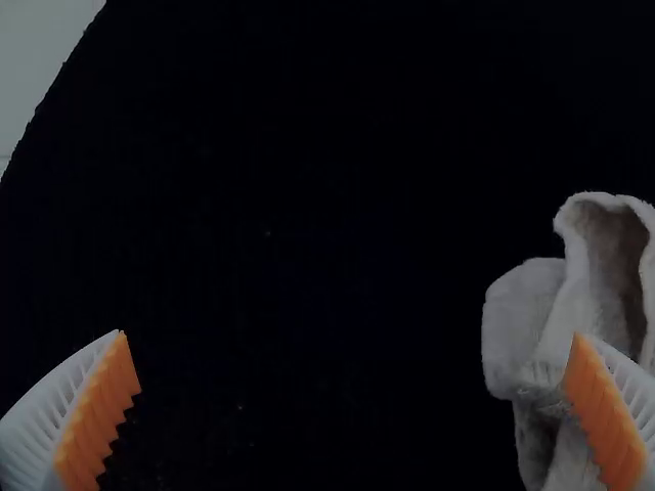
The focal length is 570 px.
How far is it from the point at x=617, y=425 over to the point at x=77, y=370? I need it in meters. 0.100 metres
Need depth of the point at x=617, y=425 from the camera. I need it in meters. 0.083 metres
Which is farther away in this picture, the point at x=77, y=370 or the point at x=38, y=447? the point at x=77, y=370
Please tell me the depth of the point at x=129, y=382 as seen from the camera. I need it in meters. 0.113 metres
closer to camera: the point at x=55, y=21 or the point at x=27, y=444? the point at x=27, y=444
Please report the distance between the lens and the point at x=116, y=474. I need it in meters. 0.173 metres
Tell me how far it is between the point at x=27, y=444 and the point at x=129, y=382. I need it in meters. 0.042 metres
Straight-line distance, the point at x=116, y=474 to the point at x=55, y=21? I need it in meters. 0.320 metres
